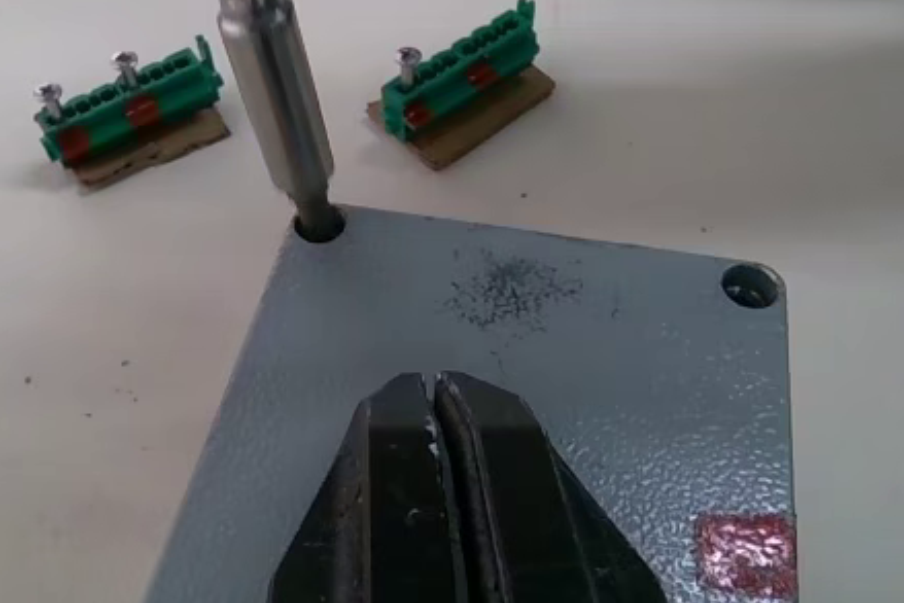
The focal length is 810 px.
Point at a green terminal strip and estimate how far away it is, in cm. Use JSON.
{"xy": [497, 50], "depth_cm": 20.7}
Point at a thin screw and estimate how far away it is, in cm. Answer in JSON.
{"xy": [48, 93], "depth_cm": 20.1}
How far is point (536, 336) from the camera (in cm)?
11.0
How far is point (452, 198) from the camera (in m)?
0.206
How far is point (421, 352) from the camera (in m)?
0.109
